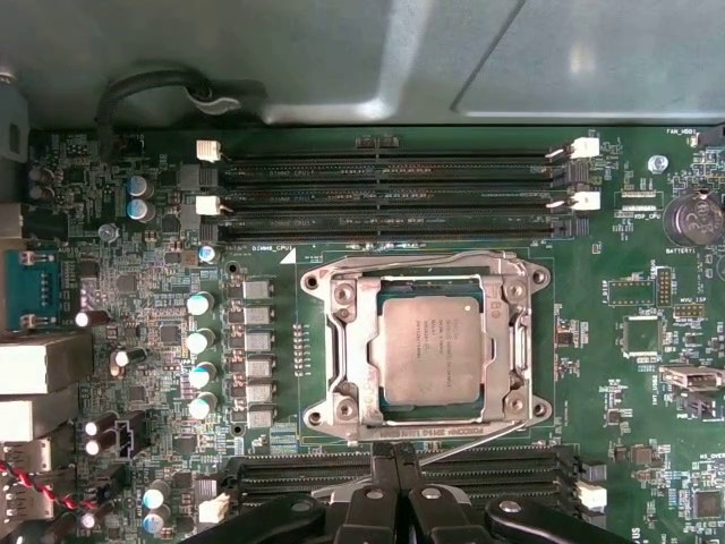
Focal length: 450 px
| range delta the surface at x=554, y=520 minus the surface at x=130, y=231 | -9.3 cm |
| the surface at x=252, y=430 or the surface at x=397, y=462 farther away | the surface at x=252, y=430 |
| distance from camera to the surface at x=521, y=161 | 18.2 cm |
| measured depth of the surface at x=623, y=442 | 19.0 cm |
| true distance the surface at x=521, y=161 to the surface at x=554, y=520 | 13.6 cm |
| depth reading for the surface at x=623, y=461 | 19.0 cm |
